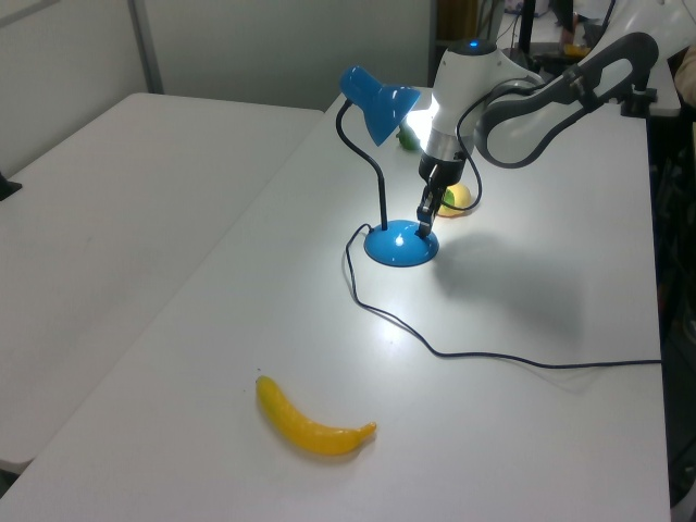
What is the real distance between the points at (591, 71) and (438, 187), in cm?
31.9
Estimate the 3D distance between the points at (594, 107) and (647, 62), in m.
0.08
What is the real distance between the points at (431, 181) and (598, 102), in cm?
30.4
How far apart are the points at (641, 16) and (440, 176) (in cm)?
37.3
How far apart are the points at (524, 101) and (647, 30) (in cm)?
16.9
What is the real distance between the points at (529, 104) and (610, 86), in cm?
10.4
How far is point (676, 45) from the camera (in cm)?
85.2
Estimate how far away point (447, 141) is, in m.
1.04
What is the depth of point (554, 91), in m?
0.88
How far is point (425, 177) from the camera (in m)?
1.10
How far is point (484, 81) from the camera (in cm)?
97.5
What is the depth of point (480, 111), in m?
1.01
